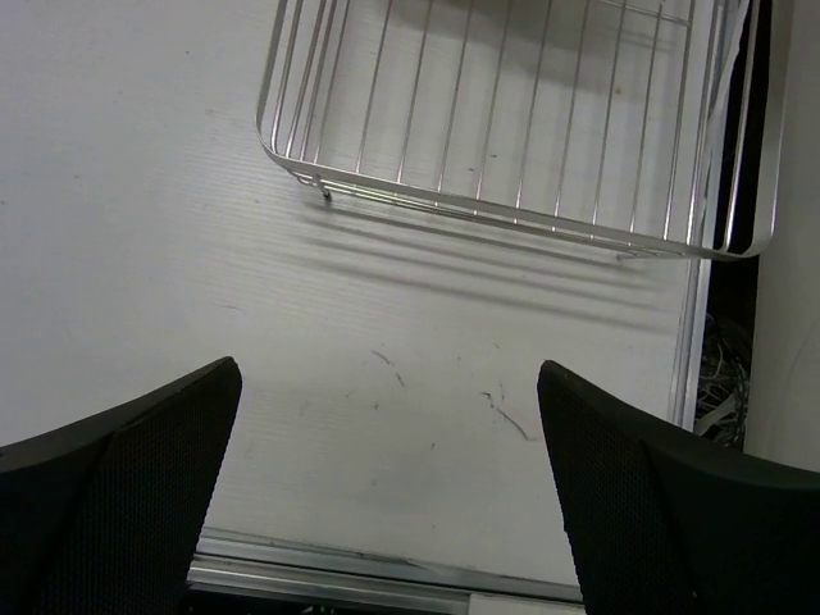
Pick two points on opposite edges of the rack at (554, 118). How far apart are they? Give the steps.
True size: about 36.8 cm
Edge pixels: (259, 129), (713, 129)
Apparent size = 713 - 259 = 454 px
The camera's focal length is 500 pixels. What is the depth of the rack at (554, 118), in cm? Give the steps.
Depth = focal length * true size / apparent size = 500 * 36.8 / 454 = 40.5 cm
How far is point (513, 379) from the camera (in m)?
0.38
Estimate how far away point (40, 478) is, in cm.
6.9
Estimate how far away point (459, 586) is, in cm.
36.8
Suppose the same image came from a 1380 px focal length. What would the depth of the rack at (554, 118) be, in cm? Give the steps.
Depth = focal length * true size / apparent size = 1380 * 36.8 / 454 = 111.9 cm
